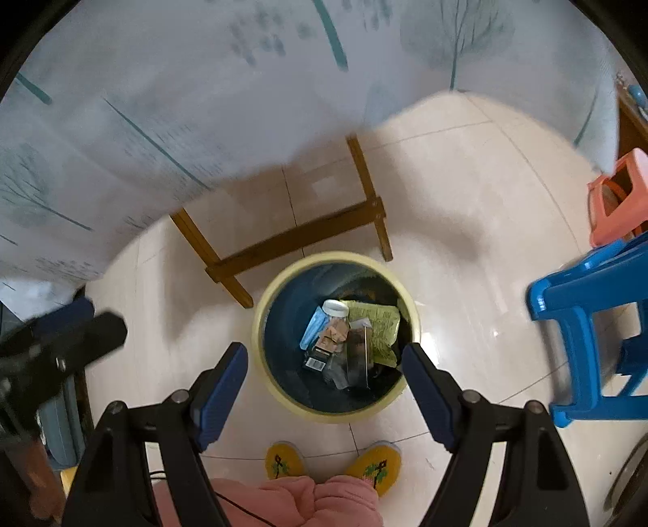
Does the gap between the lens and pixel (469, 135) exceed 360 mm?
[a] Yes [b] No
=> a
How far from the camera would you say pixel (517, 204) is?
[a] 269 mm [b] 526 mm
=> b
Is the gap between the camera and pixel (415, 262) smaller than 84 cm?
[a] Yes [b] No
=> a
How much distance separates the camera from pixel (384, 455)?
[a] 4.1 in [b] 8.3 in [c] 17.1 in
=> c
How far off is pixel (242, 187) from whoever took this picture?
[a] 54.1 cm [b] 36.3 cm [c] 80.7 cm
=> c
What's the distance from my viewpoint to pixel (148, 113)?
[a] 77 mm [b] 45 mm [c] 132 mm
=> a
